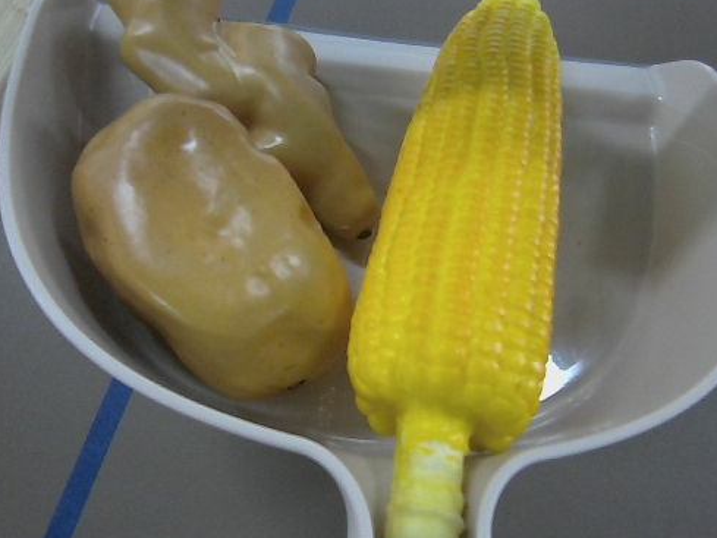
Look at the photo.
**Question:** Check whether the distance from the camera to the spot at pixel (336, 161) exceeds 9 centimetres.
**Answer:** Yes

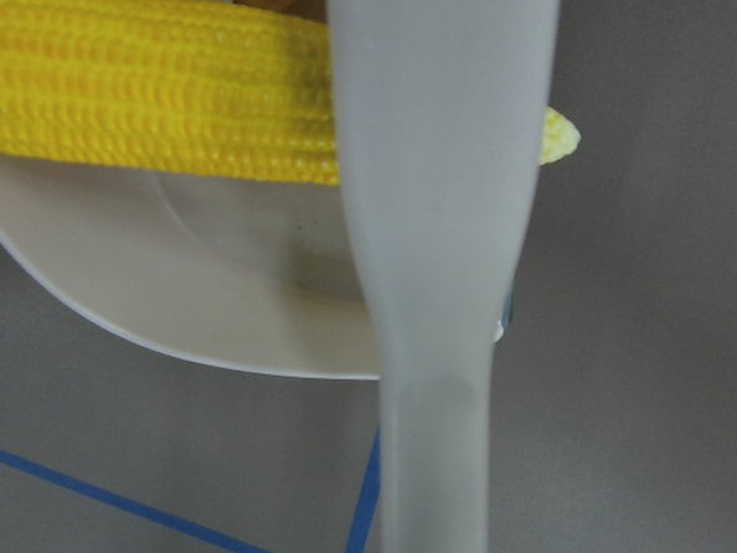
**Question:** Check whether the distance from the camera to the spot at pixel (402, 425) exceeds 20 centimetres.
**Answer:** No

